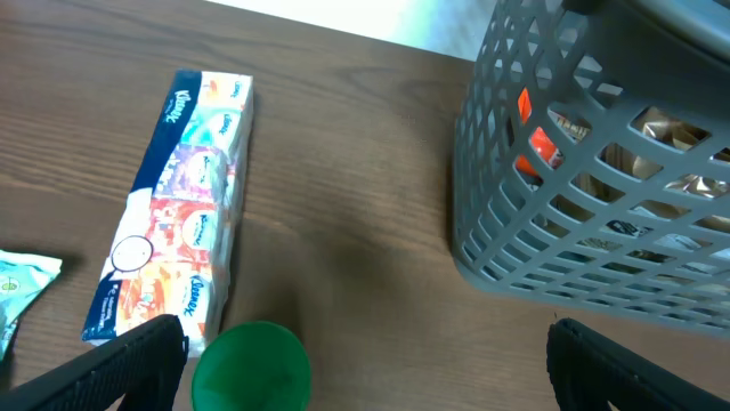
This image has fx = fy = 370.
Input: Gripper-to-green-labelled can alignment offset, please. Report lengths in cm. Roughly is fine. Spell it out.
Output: Six centimetres to the left and eleven centimetres down.
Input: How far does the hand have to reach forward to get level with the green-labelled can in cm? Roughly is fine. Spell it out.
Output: Seven centimetres.
